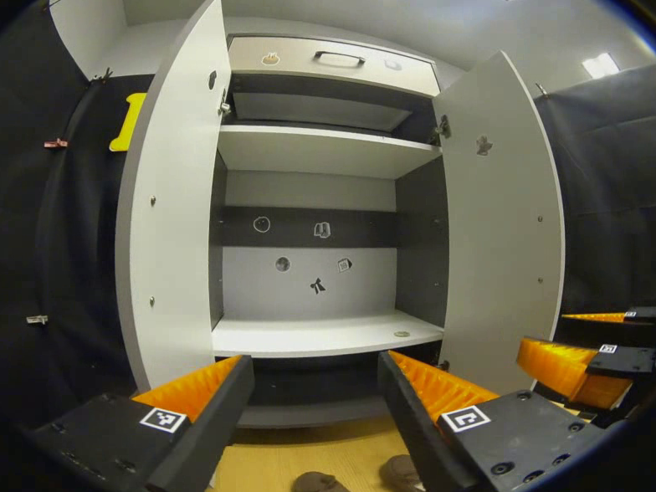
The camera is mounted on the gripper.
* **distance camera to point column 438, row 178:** 558 mm.
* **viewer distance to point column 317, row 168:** 692 mm.
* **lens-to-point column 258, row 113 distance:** 650 mm.
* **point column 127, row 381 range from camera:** 689 mm.
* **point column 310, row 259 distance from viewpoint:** 735 mm.
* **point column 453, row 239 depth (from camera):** 506 mm.
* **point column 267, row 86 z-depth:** 504 mm.
